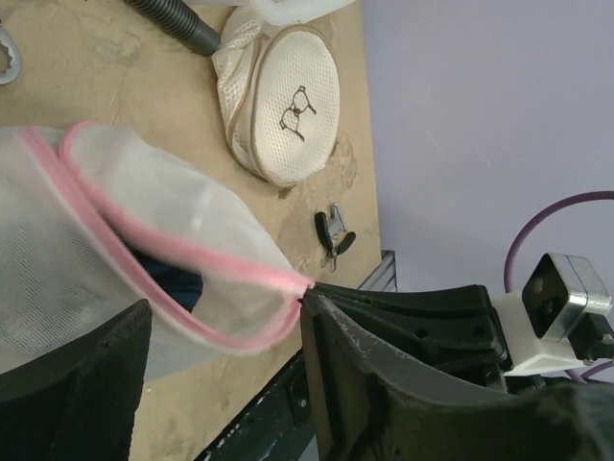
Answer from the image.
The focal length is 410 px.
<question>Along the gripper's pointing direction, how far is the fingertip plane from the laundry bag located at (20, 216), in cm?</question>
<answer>The axial distance from the jaws to the laundry bag located at (20, 216) is 4.1 centimetres.</answer>
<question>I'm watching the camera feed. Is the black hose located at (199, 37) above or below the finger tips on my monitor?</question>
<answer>The black hose located at (199, 37) appears above the finger tips in the photo.</answer>
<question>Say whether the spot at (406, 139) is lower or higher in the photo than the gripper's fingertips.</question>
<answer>In the photo, the spot at (406, 139) appears higher than the gripper's fingertips.</answer>
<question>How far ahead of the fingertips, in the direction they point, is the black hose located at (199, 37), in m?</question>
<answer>Along the tool axis, the black hose located at (199, 37) sits beyond the tool tip by 0.262 metres.</answer>
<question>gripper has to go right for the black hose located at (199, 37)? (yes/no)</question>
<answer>No.</answer>
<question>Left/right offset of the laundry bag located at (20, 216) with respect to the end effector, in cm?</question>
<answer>The left/right gap between the gripper fingers and the laundry bag located at (20, 216) measures 9.2 centimetres to the left.</answer>
